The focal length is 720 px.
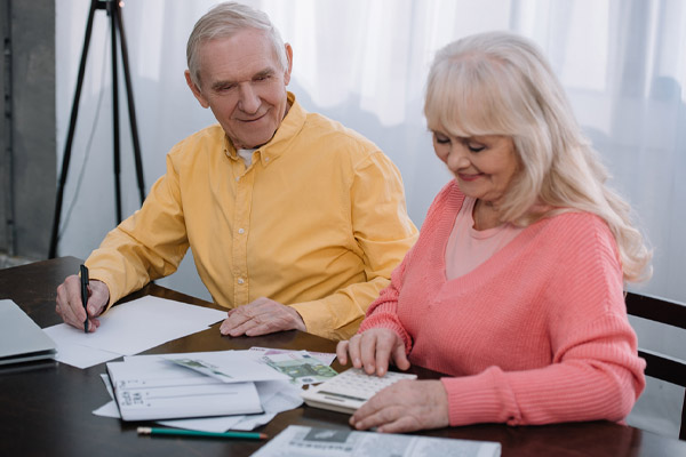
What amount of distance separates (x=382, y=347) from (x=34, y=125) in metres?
3.51

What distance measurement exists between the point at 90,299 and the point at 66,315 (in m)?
0.06

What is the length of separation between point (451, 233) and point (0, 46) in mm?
3694

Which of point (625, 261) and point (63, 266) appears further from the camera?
point (63, 266)

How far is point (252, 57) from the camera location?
1795 millimetres

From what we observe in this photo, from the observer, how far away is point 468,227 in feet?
4.85

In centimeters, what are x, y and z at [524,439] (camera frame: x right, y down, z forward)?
(27, 31, 105)

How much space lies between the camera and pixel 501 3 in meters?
2.50

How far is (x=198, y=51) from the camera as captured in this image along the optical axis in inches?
72.0

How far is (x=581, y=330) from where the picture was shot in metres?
1.14

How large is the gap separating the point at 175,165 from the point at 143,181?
1.54 m

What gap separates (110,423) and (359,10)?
2.12 meters

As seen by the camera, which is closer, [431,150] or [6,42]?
[431,150]

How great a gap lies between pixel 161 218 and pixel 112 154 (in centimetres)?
200

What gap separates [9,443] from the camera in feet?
3.42

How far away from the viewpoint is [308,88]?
3.02 metres

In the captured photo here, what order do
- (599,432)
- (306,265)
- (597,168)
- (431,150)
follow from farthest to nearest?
1. (431,150)
2. (306,265)
3. (597,168)
4. (599,432)

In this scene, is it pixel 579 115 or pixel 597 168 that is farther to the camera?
pixel 579 115

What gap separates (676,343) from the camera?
2365 mm

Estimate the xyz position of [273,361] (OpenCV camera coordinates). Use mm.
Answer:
(-129, 249, 1341)

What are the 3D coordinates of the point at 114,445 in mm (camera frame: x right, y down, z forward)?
(-332, 315, 1044)

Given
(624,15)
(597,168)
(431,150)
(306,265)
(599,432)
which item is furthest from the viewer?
(431,150)

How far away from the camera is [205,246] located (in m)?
2.00
